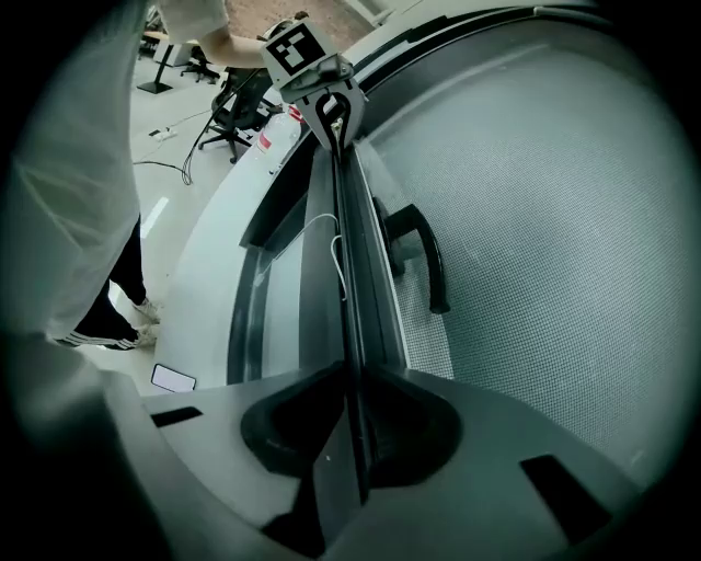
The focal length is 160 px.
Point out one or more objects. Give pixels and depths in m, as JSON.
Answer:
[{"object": "dark handle", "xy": [435, 264], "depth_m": 0.135}]

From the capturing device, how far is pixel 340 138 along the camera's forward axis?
0.221 metres

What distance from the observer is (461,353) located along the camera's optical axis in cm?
12.5

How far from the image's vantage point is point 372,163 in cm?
30.5

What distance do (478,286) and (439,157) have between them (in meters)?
0.202

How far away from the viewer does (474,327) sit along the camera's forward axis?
0.407 feet

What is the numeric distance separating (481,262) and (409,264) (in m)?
0.077

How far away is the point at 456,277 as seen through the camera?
148 mm

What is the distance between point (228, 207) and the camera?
789mm

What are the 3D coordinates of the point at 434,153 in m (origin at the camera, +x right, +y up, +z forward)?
(0.127, 0.198, 0.206)

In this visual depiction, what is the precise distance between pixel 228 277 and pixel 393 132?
0.860 metres

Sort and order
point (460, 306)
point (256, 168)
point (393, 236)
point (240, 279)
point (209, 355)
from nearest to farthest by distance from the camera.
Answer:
point (460, 306)
point (393, 236)
point (209, 355)
point (240, 279)
point (256, 168)

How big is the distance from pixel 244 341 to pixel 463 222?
2.697ft

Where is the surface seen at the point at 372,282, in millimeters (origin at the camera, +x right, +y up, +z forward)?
(16, -2, 131)

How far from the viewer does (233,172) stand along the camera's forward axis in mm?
883

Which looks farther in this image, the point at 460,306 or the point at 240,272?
the point at 240,272

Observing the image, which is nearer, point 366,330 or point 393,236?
point 366,330

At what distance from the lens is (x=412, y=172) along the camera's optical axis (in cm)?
22.9
